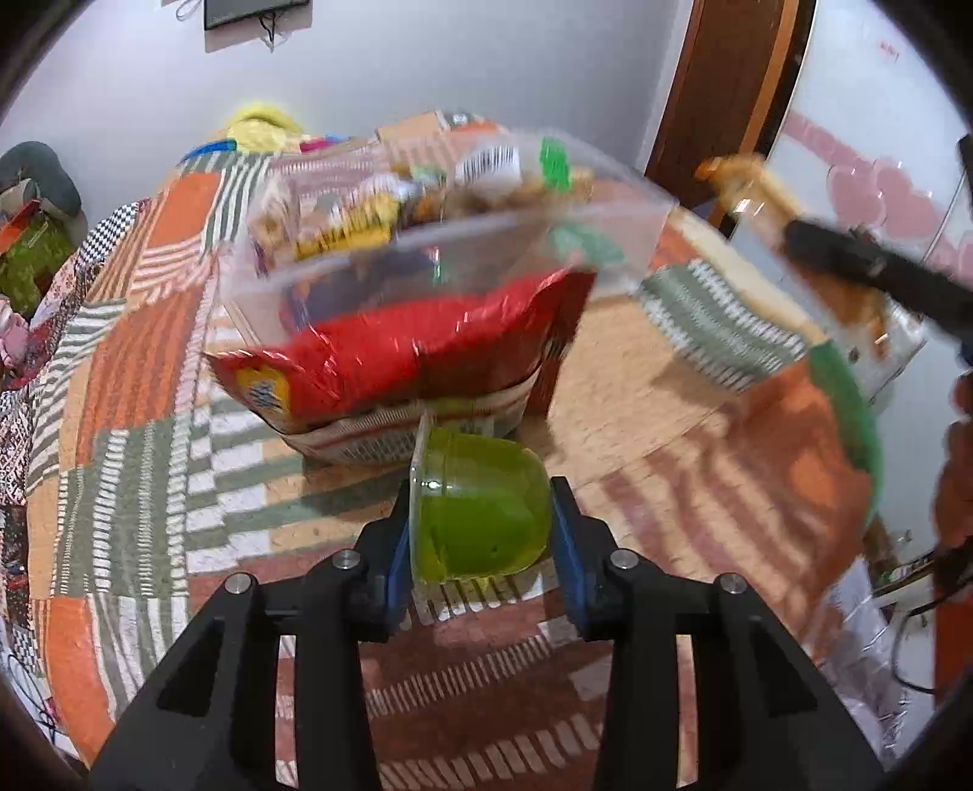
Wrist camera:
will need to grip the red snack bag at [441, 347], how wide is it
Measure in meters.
That'd be about 0.029 m.
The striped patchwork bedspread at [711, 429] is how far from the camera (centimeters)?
It's about 16.6 cm away.
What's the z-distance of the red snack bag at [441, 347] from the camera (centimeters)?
The camera is 10.3 cm from the red snack bag at [441, 347].
